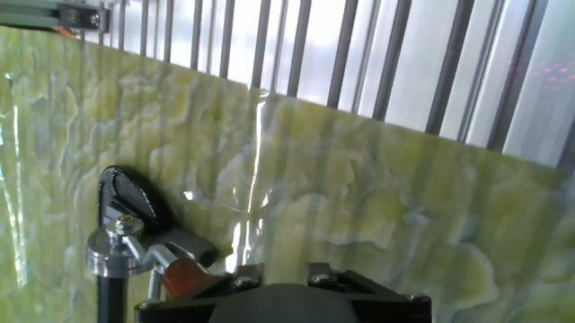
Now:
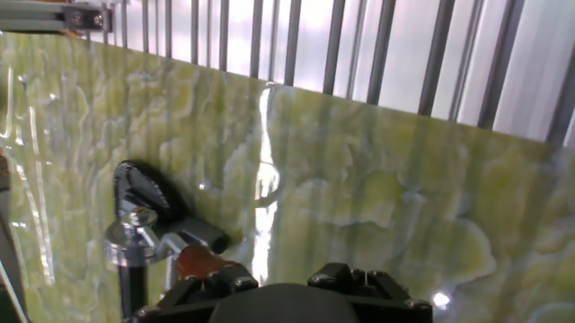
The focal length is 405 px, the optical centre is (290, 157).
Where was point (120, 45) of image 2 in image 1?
[116, 46]
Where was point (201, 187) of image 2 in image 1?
[192, 197]
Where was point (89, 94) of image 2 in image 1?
[79, 96]
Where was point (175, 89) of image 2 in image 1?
[171, 94]
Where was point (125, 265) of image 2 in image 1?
[106, 275]
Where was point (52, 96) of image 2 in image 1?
[39, 95]
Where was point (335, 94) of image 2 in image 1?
[340, 108]
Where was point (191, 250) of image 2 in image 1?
[180, 263]
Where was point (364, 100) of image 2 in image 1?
[369, 116]
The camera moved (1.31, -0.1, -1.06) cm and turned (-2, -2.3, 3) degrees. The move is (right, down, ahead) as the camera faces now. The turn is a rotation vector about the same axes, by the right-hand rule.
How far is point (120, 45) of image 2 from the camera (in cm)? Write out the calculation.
Match in image 1: (116, 46)
Lens distortion: small
With the camera's turn undone = (116, 46) rotated by (2, 2.3, -3) degrees = (127, 41)
Parallax in x = 127 - 120 = 7 px, too small to triangulate
Depth by eye ≈ 48.3 cm
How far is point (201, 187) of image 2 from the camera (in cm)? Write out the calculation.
Match in image 1: (192, 197)
Lens distortion: small
With the camera's turn undone = (192, 197) rotated by (2, 2.3, -3) degrees = (211, 187)
Parallax in x = 211 - 201 = 10 px
Pixels from centre = 211 - 290 = -79 px
Depth = (focal length · move right - pixels from centre · move ahead) / parallax = (405 · 1.31 - (-79) · (-1.06)) / 10 = (530.55 - 83.74) / 10 = 446.81 / 10 = 44.7 cm
